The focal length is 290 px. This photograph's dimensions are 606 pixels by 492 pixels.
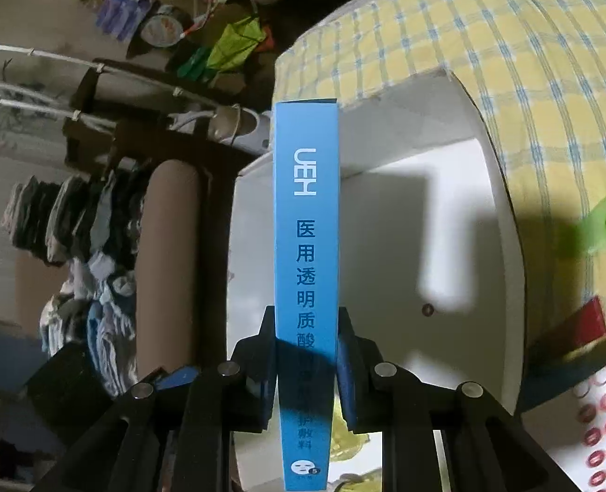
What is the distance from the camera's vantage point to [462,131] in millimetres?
156

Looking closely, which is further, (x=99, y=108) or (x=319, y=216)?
(x=99, y=108)

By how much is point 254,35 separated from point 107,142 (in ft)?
2.204

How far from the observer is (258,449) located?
21.5 centimetres

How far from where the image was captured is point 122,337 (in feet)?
2.097

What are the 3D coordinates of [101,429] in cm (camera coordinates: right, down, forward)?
(-5.1, 4.7, 4.8)

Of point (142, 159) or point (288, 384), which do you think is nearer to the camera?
point (288, 384)

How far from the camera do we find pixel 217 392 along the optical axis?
6.8 centimetres

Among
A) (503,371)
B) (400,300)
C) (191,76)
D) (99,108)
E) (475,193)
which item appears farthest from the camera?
(191,76)

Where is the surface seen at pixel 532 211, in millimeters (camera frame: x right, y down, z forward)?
(139, -20, 132)

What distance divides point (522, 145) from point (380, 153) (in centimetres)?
10.3

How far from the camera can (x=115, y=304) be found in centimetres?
67.8

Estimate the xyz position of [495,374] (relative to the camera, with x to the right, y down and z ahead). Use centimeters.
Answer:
(11.8, 8.0, 13.4)

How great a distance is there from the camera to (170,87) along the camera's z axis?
2.839 feet

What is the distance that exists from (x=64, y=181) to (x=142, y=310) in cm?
53.4

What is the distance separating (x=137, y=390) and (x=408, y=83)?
0.175 meters

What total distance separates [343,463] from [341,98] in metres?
0.349

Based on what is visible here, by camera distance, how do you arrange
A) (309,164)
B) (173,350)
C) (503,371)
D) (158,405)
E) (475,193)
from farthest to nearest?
(173,350) > (475,193) > (503,371) > (309,164) > (158,405)

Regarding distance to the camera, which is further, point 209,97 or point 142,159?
point 209,97

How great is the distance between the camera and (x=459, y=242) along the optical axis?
16.6 centimetres

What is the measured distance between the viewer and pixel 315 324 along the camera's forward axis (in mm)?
94

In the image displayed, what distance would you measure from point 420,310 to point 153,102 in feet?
4.564

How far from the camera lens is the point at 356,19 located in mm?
254
